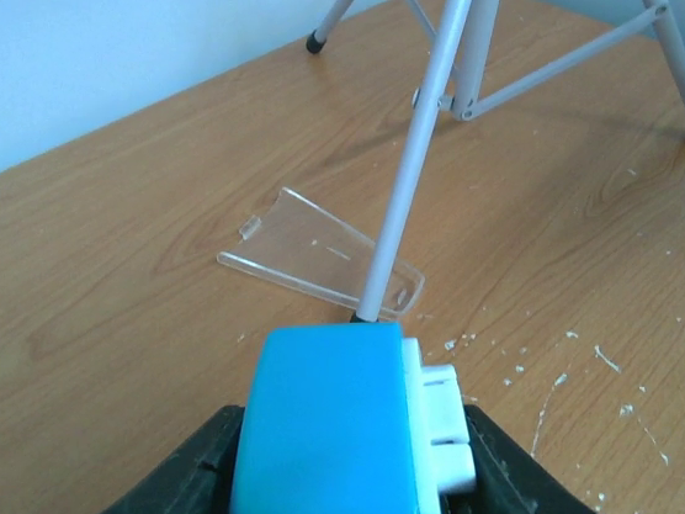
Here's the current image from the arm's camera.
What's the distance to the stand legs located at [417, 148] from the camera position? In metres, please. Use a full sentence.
From the viewpoint of this photo, the stand legs located at [417, 148] is 0.266 m away.
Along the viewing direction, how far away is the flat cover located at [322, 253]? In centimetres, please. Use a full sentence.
In camera coordinates, the flat cover located at [322, 253] has a depth of 35.5 cm.
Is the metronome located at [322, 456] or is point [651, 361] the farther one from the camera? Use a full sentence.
For the metronome located at [322, 456] versus point [651, 361], the deeper object is point [651, 361].
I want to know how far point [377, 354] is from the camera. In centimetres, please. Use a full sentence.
Relative to the camera, point [377, 354] sits at a depth of 8.2 cm.
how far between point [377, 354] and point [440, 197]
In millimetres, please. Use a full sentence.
In the real scene, point [377, 354] and point [440, 197] are separated by 324 mm, point to point.
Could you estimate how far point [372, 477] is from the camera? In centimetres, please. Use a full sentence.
Point [372, 477] has a depth from the camera of 6.7 cm.
